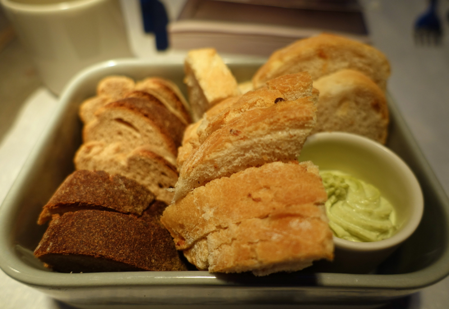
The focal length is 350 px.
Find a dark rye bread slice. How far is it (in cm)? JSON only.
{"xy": [107, 243], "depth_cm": 16.6}
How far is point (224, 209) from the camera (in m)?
0.156
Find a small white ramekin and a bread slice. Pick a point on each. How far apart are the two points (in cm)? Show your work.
Small white ramekin: at (378, 176), depth ≈ 21.9 cm
Bread slice: at (255, 220), depth ≈ 15.1 cm
Difference in the image plane ≈ 8.4 cm
Depth difference = 21.9 - 15.1 = 6.8 cm
Total distance = sqrt(difference in the image plane^2 + depth difference^2) = sqrt(8.4^2 + 6.8^2) = 10.8 cm
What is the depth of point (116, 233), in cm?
17.1
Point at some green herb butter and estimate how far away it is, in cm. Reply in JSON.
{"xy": [357, 209], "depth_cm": 19.9}
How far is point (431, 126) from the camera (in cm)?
30.7
